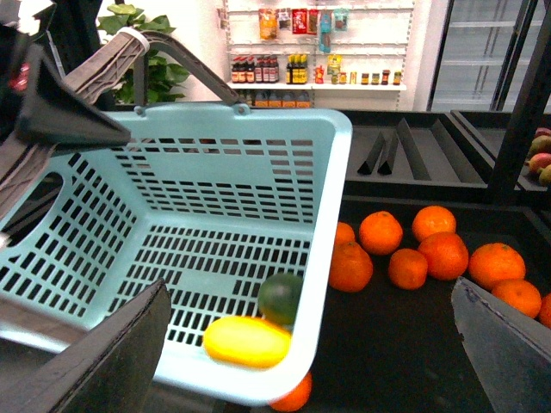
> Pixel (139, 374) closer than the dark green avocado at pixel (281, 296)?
Yes.
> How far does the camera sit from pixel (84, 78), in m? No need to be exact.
0.28 m.
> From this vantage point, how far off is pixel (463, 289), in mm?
94 mm.
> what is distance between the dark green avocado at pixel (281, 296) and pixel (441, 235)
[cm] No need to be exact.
42 cm.
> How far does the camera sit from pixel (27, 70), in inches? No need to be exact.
8 in.
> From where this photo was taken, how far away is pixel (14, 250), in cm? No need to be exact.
38 cm.
